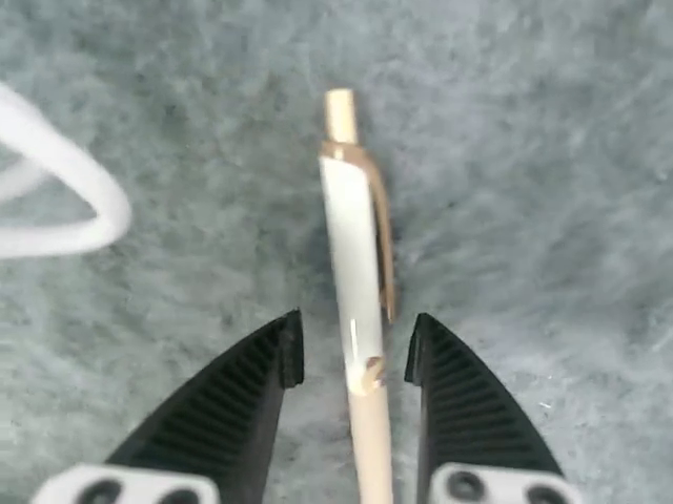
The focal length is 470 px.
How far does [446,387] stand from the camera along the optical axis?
99 millimetres

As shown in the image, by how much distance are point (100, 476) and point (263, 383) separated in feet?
0.114

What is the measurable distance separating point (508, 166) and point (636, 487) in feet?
0.381

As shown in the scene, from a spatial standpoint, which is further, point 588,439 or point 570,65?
point 588,439

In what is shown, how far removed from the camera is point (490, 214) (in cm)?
11.7

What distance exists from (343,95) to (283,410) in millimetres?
91

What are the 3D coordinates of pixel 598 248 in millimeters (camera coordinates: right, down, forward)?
(63, -1, 119)

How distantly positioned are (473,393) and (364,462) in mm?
57

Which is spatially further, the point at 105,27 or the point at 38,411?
the point at 38,411

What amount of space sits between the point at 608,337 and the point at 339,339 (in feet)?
0.240

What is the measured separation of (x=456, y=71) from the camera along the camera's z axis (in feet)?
0.344

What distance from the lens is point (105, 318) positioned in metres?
0.131

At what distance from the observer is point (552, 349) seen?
0.131m

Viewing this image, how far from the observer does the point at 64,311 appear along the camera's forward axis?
0.428 feet

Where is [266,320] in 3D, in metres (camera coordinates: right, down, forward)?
(-0.022, 0.019, 0.129)

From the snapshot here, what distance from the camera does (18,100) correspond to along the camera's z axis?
112 millimetres

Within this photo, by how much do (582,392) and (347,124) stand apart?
101 millimetres

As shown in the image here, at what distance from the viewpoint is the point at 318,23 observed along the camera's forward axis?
10.4 cm

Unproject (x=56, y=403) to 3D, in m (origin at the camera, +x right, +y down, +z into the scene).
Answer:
(-0.087, 0.045, 0.142)

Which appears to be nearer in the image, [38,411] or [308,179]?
[308,179]

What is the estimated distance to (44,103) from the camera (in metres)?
0.113
